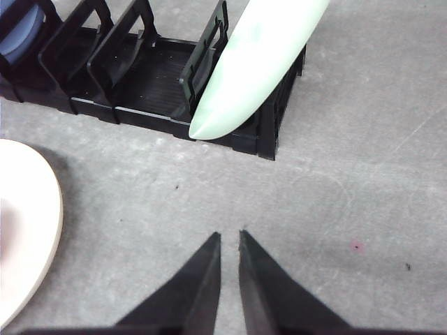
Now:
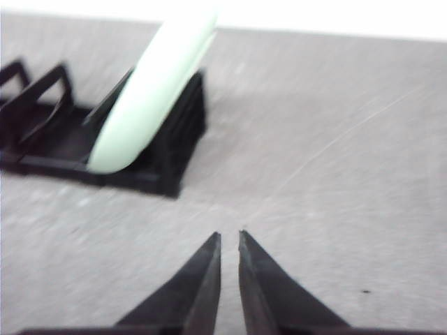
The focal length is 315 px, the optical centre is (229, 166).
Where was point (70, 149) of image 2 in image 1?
[160, 92]
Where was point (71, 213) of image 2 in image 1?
[171, 168]
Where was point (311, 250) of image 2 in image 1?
[428, 233]
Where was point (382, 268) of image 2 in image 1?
out of view
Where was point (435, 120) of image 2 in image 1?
out of view
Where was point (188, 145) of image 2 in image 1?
[287, 95]
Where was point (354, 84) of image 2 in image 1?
out of view
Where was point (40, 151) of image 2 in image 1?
[130, 93]
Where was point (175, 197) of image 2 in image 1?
[272, 157]
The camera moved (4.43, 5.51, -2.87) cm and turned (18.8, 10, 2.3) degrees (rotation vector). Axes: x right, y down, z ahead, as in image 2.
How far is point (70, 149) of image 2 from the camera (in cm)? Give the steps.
Same point in image 1: (160, 92)
Lens distortion: small
With the camera's turn undone = (160, 92) rotated by (-18.8, -10, -2.3) degrees = (100, 200)
Parallax in y = 200 - 149 = 51 px
Pixels from centre = 200 - 166 = 34 px
Depth = (focal length * move down - pixels from centre * move ahead) / parallax = (315 * 5.51 - 34 * (-2.87)) / 51 = (1735.65 - (-97.58)) / 51 = 1833.23 / 51 = 35.9 cm
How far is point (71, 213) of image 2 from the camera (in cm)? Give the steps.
Same point in image 1: (171, 168)
Lens distortion: small
With the camera's turn undone = (171, 168) rotated by (-18.8, -10, -2.3) degrees = (108, 283)
Parallax in y = 283 - 213 = 70 px
Pixels from centre = 283 - 166 = 117 px
Depth = (focal length * move down - pixels from centre * move ahead) / parallax = (315 * 5.51 - 117 * (-2.87)) / 70 = (1735.65 - (-335.79)) / 70 = 2071.44 / 70 = 29.6 cm
